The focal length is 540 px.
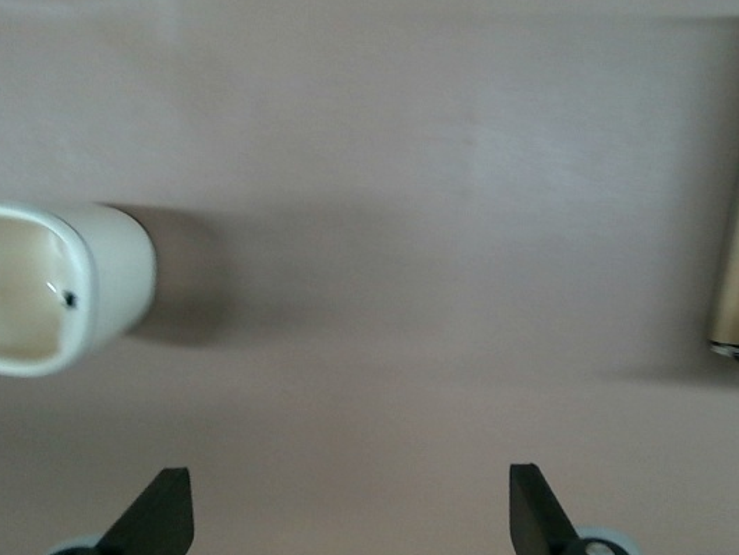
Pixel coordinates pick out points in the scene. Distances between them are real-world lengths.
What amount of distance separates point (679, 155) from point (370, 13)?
316 mm

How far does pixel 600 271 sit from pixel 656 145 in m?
0.127

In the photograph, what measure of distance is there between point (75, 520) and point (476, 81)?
0.626 metres

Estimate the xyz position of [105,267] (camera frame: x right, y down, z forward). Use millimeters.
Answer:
(-211, -8, 437)

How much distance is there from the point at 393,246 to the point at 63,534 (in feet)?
1.603

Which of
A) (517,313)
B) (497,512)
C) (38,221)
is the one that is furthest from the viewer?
(497,512)

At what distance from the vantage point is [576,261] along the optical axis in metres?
0.512

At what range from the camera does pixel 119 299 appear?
1.509ft

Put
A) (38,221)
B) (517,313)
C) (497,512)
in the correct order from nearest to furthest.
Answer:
1. (38,221)
2. (517,313)
3. (497,512)

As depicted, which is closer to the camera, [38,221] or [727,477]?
[38,221]

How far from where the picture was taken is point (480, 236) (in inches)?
20.26

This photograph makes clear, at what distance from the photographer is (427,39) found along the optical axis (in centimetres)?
48.7

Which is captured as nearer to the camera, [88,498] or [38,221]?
[38,221]

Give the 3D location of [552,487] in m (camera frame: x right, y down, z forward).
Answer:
(0.193, 0.220, 0.555)

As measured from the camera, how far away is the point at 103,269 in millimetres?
434

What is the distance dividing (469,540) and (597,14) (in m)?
0.539

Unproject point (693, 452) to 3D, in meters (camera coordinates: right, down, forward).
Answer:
(0.334, 0.181, 0.537)

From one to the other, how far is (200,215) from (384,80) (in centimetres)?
21.9

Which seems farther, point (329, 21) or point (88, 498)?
point (88, 498)

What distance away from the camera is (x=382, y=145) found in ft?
1.661

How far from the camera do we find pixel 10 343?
17.14 inches

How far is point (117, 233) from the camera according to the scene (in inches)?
18.75

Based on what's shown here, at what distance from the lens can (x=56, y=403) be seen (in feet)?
1.896
